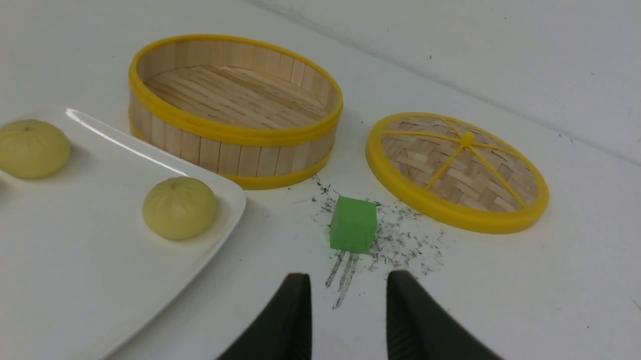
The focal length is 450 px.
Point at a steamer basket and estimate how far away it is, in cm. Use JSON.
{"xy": [237, 103], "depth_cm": 51.6}
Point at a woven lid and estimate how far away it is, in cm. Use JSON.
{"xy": [454, 173], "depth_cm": 49.5}
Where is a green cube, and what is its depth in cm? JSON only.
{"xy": [354, 224], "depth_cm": 38.6}
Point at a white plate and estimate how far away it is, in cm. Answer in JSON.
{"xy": [94, 274], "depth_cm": 32.4}
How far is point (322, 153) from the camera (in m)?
0.479
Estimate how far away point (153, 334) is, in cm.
30.1
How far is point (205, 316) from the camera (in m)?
0.320
